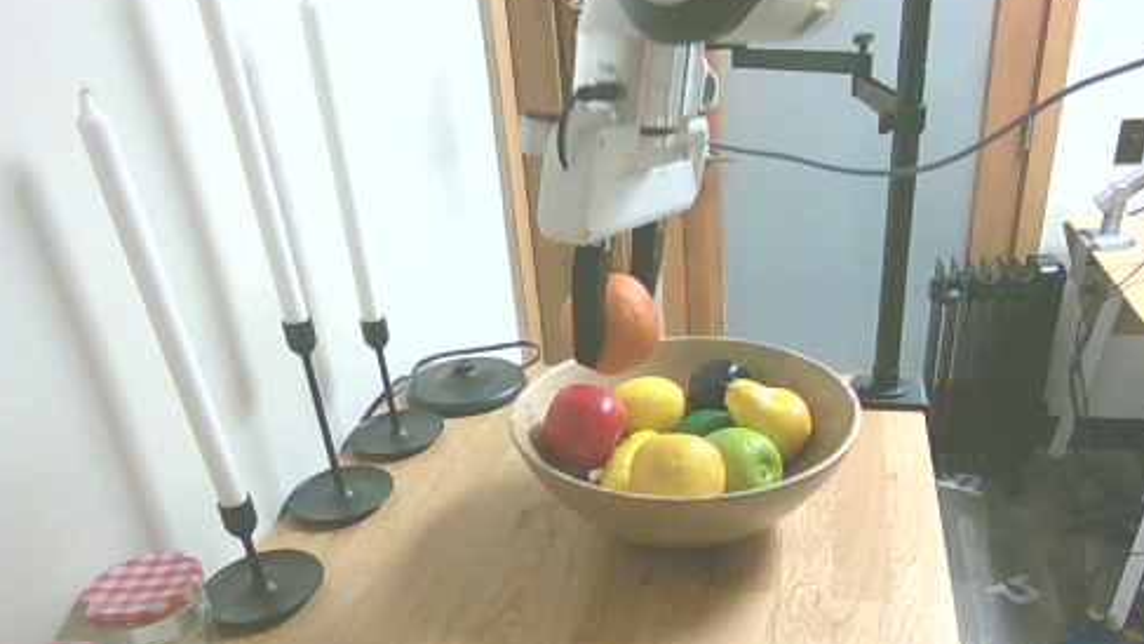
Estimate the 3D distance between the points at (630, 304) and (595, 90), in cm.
19.1
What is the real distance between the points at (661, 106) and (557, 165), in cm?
8.4
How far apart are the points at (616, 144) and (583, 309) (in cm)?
11.8
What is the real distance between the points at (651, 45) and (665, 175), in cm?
10.7
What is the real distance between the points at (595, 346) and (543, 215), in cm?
11.7
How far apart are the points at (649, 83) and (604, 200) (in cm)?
7.8
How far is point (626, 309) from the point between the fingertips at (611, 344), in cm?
3.8
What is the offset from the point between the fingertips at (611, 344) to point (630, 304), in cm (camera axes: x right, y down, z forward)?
1.5, -3.3, 1.7
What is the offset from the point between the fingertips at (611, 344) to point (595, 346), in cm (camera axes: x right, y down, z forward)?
-1.2, 0.7, -4.1
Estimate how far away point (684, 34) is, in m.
0.48
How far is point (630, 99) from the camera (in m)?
0.59
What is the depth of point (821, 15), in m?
0.54
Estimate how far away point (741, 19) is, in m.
0.47
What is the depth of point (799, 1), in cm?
50.3
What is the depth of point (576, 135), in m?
0.56
